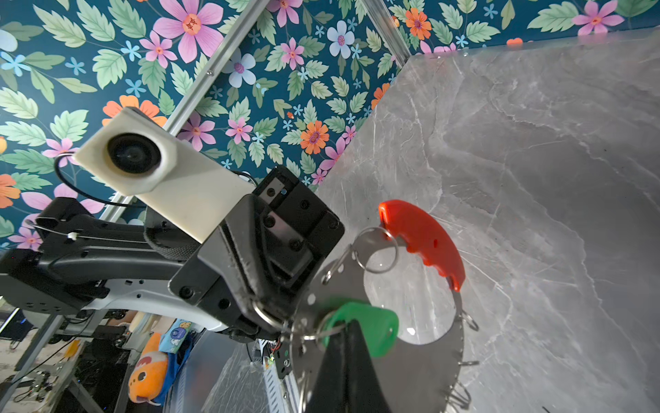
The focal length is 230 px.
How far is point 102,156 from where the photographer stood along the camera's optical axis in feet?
0.37

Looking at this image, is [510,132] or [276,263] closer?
[276,263]

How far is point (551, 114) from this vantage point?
360 millimetres

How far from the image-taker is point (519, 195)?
339mm

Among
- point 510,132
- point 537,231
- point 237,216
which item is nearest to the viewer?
point 237,216

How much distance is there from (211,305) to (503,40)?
0.68 metres

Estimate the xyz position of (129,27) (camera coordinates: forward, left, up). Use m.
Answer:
(0.483, 0.455, 0.336)

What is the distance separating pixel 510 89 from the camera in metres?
0.43

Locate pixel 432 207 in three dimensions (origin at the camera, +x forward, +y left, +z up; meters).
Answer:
(0.427, -0.160, -0.015)

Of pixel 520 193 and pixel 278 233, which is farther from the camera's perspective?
pixel 520 193

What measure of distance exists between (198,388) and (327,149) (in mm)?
763

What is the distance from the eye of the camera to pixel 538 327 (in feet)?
0.87

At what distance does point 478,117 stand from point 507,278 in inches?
11.37

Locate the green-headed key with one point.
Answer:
[371, 327]

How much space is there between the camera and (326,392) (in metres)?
0.06

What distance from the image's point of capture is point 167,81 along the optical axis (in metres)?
0.54

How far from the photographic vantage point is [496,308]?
29.8 cm

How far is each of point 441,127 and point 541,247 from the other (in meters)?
0.29
